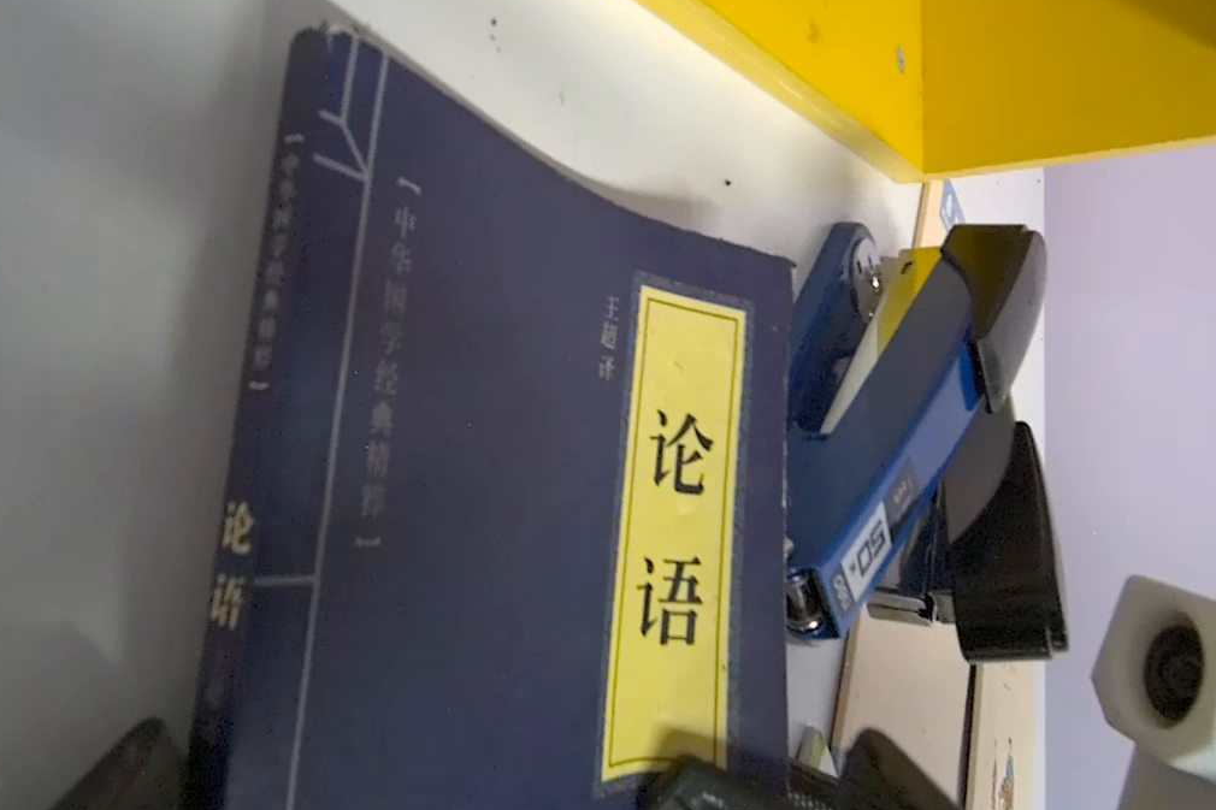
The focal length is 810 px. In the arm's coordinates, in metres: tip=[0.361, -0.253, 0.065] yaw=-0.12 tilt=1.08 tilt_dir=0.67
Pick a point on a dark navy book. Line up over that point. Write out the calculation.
Dark navy book: pixel (494, 581)
Where the gripper would land: (384, 725)
Offset right in the picture ~ 0.021 m
Offset up in the picture ~ 0.015 m
Picture right, in the arm's axes = (cos(yaw), sin(yaw)) = (cos(-0.12), sin(-0.12)) = (0.993, -0.120)
Picture up, in the arm's axes = (-sin(yaw), cos(yaw)) = (0.120, 0.993)
Move = offset right * picture right + offset up * picture up = 0.021 * (0.993, -0.120) + 0.015 * (0.120, 0.993) = (0.023, 0.012) m
New position = tip + move = (0.361, -0.253) + (0.023, 0.012) = (0.384, -0.241) m
Length of the move = sqrt(0.023**2 + 0.012**2) = 0.026 m
Already lined up (within 0.02 m)? 0.026 >= 0.02, so no
